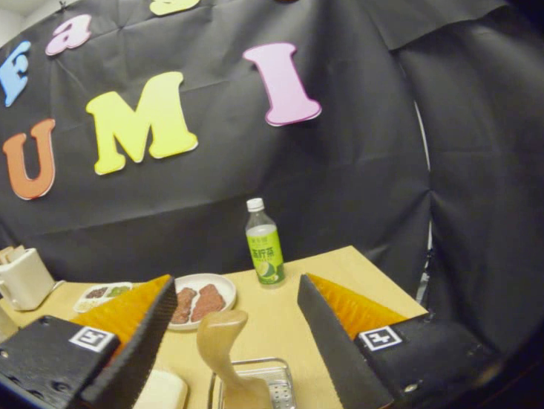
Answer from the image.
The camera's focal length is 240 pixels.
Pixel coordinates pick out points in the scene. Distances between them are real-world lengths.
distance from the spot at pixel (374,143) to the spot at pixel (38,106) is roughly 48 inches
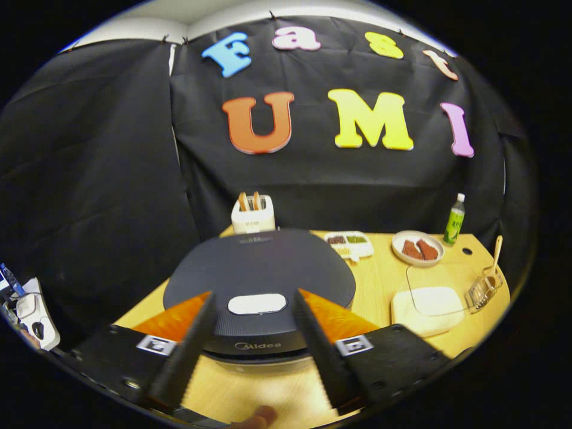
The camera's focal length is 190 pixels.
distance from the spot at pixel (209,224) to the spot at pixel (310,346) is roughly 36 inches
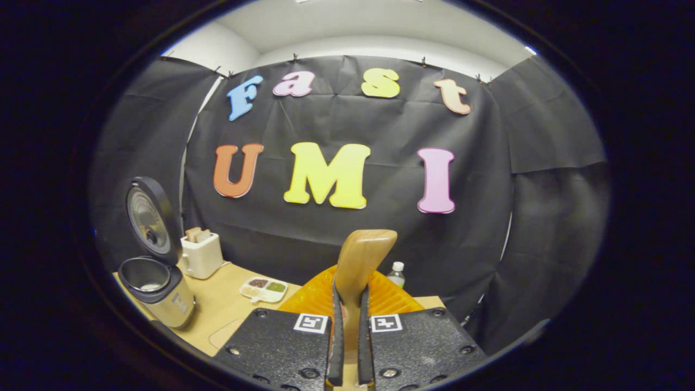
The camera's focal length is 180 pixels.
distance from the spot at pixel (404,147) to the spot at pixel (449,203) is roughly 13 inches
